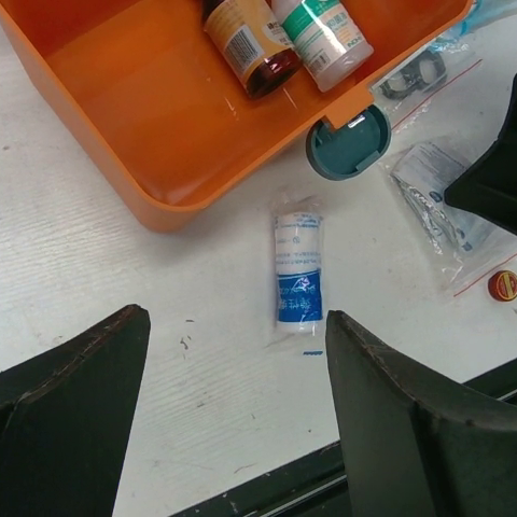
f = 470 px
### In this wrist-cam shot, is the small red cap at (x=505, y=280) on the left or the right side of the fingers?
The small red cap at (x=505, y=280)? right.

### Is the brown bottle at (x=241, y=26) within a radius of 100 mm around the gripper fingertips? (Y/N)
N

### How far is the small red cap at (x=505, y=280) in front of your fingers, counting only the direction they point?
0.155 m more.

